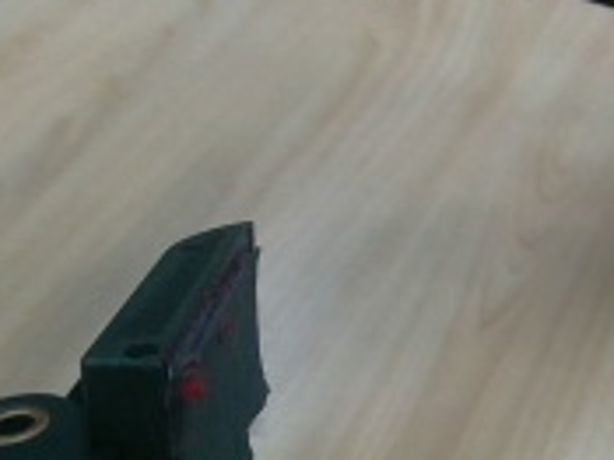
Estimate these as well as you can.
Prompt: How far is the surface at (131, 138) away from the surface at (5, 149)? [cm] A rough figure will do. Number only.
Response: 6

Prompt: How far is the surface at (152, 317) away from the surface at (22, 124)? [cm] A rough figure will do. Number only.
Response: 33

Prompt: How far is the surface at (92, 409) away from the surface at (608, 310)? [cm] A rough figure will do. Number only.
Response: 26

